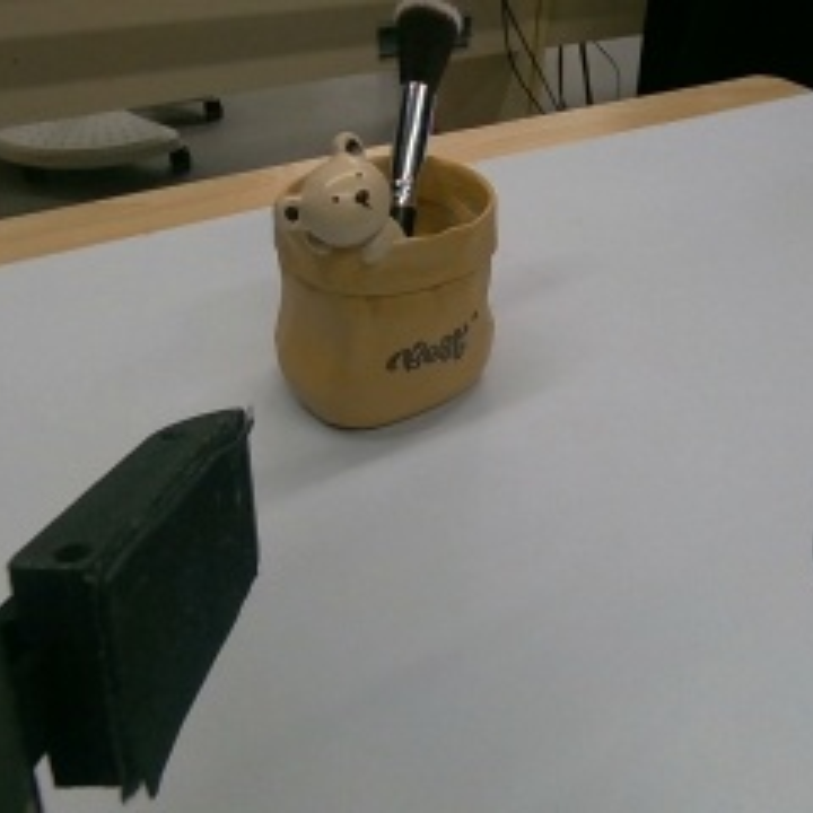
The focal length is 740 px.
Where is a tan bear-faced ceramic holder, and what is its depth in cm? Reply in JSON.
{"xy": [384, 316], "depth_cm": 24.8}
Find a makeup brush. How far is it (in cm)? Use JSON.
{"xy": [418, 42], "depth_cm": 27.0}
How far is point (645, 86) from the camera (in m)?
1.54
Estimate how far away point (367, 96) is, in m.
2.23
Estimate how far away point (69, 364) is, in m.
0.30
